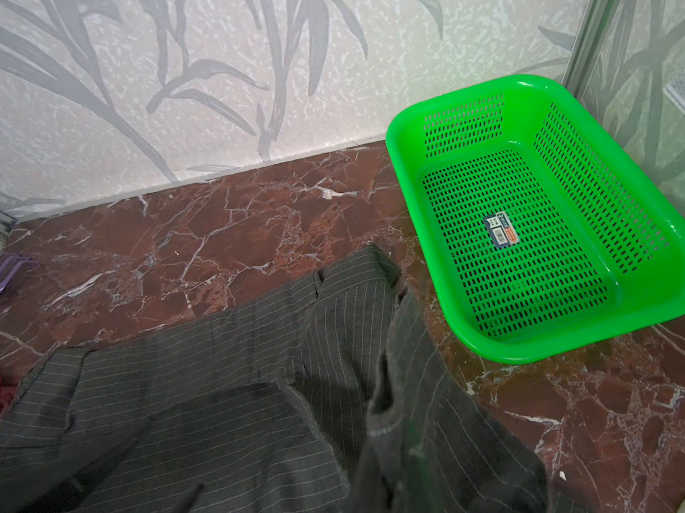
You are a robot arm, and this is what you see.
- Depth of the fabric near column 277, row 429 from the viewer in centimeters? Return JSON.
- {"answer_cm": 36.9}
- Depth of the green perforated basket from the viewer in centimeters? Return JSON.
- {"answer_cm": 42.2}
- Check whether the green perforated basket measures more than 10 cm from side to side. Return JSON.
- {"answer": true}
